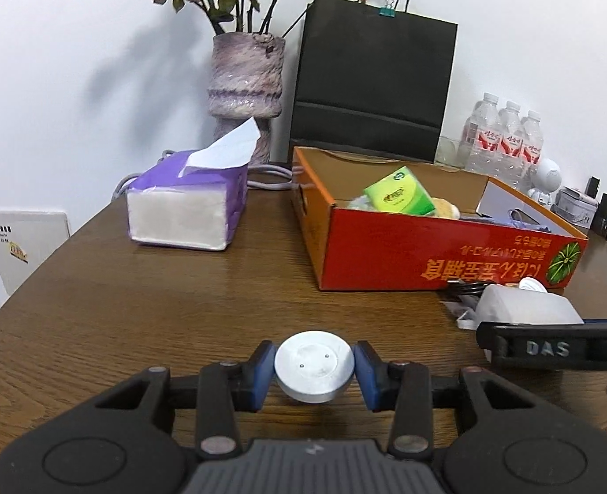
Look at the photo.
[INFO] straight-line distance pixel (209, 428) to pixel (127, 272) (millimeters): 235
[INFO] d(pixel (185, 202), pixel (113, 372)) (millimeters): 159
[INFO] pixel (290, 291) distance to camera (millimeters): 260
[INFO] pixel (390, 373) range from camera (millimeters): 102
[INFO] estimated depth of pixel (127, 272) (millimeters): 256
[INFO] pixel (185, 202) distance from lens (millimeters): 276
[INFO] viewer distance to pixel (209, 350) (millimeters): 195
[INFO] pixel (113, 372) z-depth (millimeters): 164
